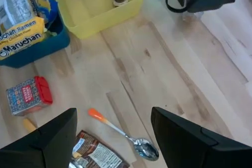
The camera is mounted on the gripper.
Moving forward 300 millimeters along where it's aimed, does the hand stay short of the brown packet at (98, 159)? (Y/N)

N

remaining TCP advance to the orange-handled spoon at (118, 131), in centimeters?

Around 19.8 centimeters

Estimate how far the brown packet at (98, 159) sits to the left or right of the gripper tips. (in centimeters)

Left: 1.8 centimeters

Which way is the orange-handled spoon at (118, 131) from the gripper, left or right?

Right

